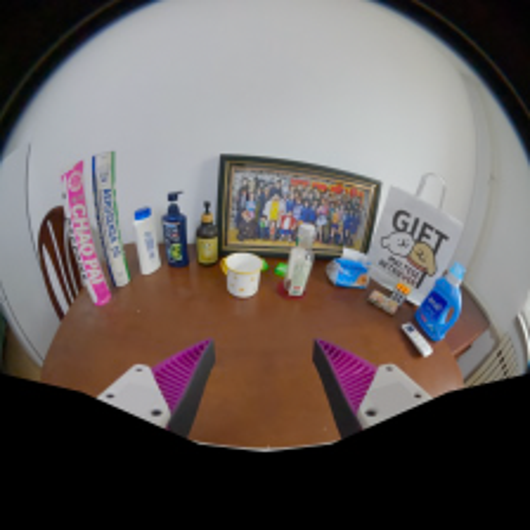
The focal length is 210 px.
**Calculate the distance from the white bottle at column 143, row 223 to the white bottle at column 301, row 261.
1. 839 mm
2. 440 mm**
2

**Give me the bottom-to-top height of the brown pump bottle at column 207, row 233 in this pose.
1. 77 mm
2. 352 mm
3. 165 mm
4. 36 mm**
3

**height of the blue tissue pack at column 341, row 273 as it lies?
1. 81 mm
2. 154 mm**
1

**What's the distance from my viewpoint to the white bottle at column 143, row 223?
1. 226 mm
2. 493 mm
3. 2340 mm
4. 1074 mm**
2

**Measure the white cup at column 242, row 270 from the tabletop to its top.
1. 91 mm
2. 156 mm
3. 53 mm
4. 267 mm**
1

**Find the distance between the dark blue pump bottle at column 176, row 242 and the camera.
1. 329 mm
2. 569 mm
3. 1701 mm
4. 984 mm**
2

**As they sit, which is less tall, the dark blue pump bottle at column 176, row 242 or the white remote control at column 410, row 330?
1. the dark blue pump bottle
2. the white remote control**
2

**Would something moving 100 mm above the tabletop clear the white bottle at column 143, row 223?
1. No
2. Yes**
1

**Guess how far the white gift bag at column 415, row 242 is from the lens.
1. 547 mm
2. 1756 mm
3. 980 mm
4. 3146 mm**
1

